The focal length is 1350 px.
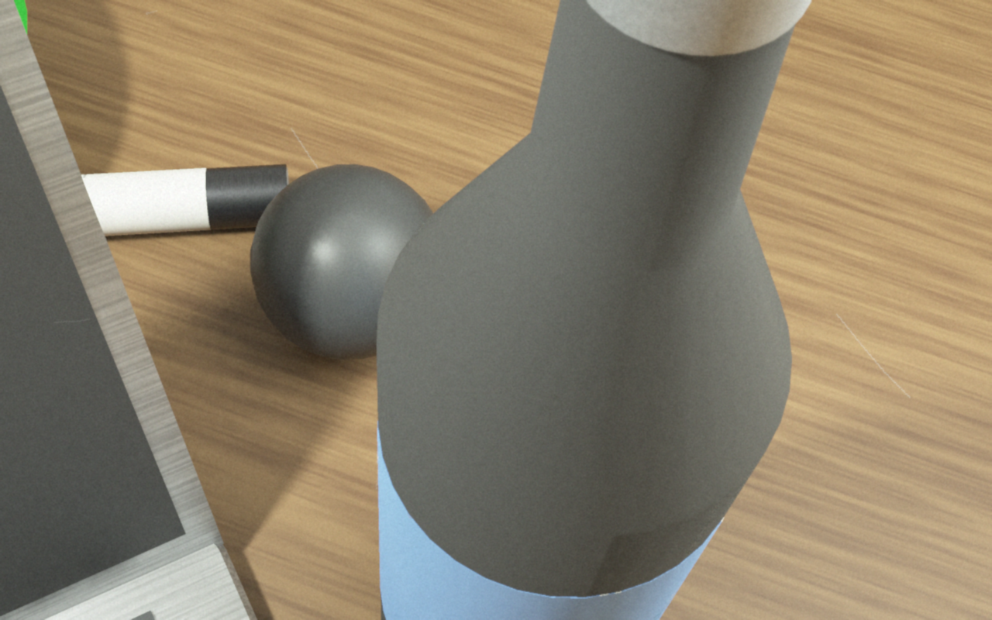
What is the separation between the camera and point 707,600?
416mm

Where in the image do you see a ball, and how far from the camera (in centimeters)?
(332, 256), 39.7 centimeters

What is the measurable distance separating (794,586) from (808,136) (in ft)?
0.571

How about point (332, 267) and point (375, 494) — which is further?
point (375, 494)

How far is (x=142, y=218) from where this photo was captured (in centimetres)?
44.9

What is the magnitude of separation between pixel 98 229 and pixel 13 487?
7.9 centimetres

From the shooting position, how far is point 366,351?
0.417 metres

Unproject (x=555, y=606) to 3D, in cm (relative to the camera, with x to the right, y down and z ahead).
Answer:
(1.2, 5.8, 26.4)

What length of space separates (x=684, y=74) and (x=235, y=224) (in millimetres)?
319

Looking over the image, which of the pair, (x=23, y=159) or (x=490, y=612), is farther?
(x=23, y=159)

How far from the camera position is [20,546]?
367mm

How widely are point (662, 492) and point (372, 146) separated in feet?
0.944

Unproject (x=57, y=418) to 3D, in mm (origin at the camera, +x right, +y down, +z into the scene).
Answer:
(-113, 28, 349)

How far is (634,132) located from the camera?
0.167 metres

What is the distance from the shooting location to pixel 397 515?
276 mm

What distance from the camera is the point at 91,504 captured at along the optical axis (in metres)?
0.370

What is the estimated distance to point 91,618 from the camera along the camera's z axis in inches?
15.28

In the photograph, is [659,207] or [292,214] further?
[292,214]
